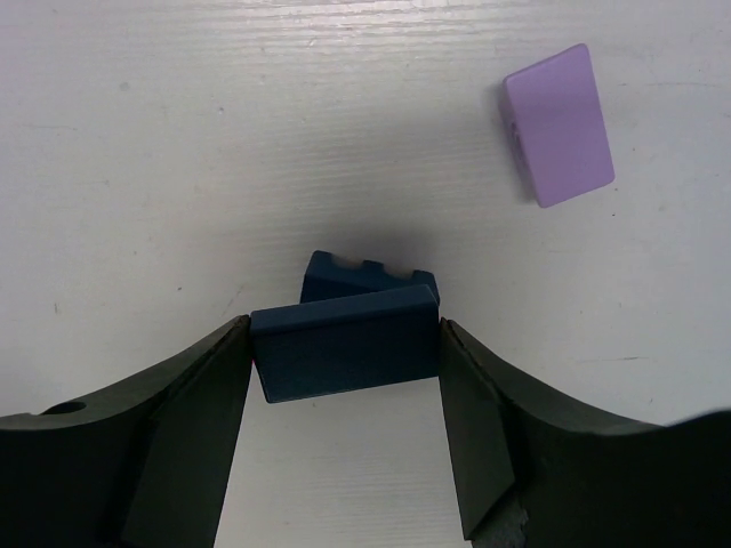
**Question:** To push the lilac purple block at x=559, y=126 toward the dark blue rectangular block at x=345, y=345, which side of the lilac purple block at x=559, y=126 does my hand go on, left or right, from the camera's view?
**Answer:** right

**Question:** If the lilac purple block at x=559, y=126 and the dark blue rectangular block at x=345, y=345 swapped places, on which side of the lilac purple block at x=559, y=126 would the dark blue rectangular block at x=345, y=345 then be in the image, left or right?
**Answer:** right

